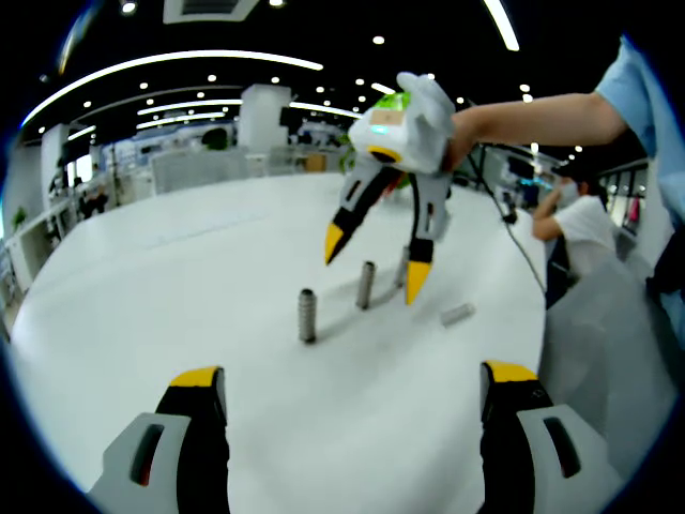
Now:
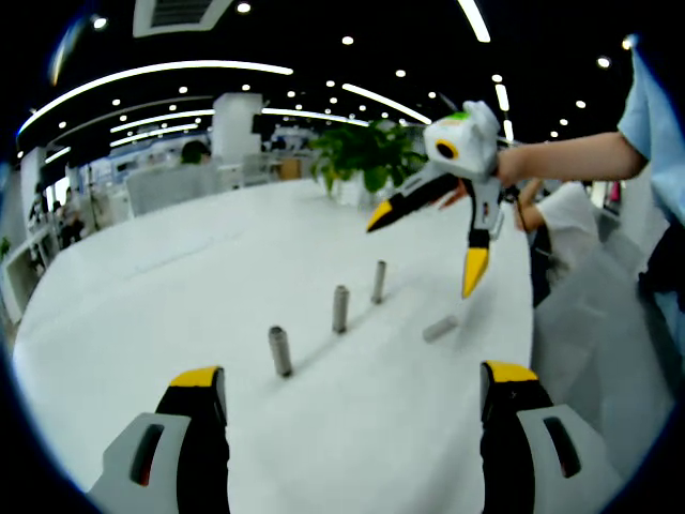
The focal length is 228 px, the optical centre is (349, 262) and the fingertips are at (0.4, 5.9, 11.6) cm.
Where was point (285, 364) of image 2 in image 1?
[310, 330]
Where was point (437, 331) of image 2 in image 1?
[454, 317]
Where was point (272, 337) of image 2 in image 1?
[302, 299]
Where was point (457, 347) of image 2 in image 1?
[472, 334]
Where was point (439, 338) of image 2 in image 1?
[456, 323]
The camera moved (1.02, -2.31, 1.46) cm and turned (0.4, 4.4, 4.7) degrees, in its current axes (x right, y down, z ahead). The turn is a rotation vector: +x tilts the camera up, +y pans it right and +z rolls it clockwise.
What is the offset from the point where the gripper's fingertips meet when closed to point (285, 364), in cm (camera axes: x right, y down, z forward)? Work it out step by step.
Match in image 1: (310, 330)
Lens distortion: too large to triangulate
Depth ≈ 17.8 cm
Right of the camera ≈ -5.6 cm
Down from the camera ≈ 8.9 cm
Offset = (right, down, depth) - fingertips = (-5.6, 8.9, 17.8) - (0.4, 5.9, 11.6) = (-6.0, 3.0, 6.2) cm
Between the fingers? no
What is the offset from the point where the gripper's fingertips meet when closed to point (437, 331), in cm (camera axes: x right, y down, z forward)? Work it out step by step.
Match in image 1: (454, 317)
Lens distortion: too large to triangulate
Depth ≈ 23.8 cm
Right of the camera ≈ 9.9 cm
Down from the camera ≈ 7.9 cm
Offset = (right, down, depth) - fingertips = (9.9, 7.9, 23.8) - (0.4, 5.9, 11.6) = (9.5, 2.0, 12.2) cm
Between the fingers? no
